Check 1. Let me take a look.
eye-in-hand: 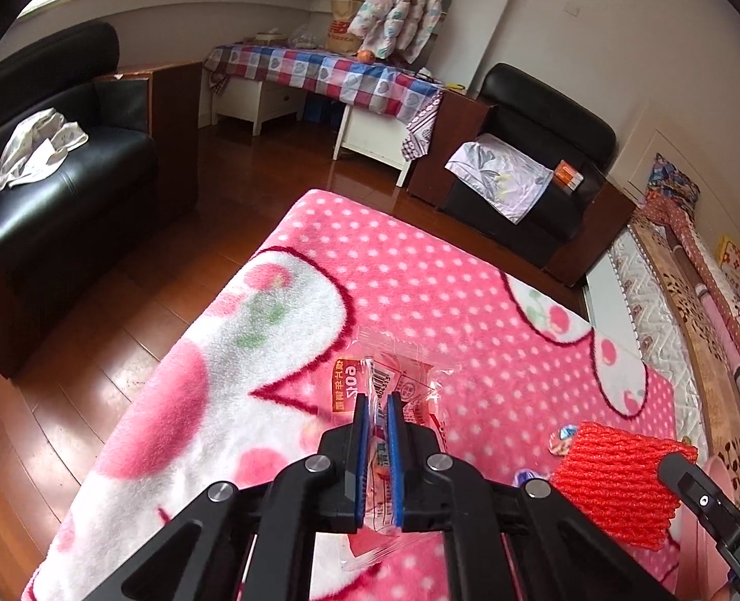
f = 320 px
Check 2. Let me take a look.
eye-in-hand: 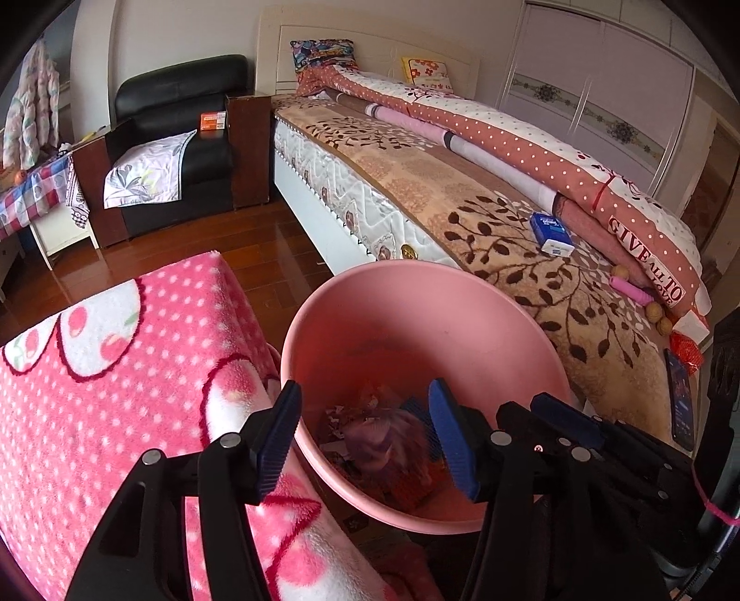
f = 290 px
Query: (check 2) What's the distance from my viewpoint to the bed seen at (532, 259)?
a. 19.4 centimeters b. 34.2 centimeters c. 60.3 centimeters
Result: b
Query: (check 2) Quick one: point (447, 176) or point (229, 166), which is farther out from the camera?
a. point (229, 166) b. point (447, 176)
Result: a
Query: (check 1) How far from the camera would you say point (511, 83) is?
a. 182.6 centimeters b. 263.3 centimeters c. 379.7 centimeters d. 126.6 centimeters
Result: d
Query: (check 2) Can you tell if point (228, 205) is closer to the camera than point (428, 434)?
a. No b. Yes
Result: a
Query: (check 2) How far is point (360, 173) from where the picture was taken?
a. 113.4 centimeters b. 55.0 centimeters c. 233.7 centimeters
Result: b
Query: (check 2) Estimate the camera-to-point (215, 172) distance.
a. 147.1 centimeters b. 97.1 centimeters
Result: b
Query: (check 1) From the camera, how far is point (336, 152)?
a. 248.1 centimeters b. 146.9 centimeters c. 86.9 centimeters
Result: b
